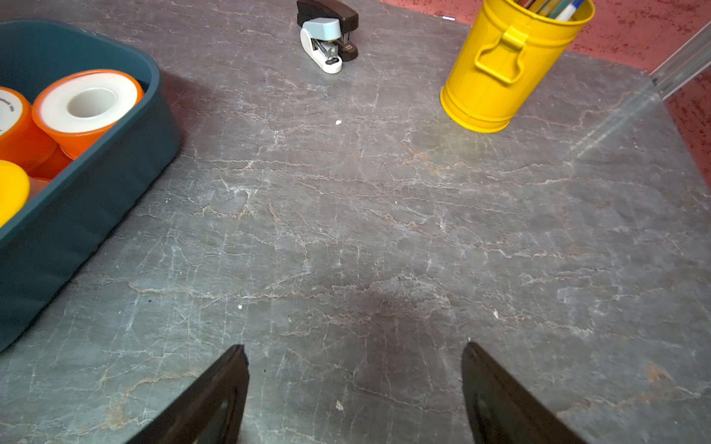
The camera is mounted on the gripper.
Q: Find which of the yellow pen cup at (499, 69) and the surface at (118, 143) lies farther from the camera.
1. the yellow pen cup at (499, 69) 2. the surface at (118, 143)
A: 1
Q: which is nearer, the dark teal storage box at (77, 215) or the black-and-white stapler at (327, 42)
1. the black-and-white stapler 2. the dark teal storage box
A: 2
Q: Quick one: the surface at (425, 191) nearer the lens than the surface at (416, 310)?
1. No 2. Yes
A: 1
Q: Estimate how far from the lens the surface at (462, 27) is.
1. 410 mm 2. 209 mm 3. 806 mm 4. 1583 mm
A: 1
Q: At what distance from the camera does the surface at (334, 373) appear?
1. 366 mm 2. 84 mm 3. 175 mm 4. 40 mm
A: 3
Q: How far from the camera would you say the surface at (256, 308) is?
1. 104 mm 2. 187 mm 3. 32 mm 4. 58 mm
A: 2
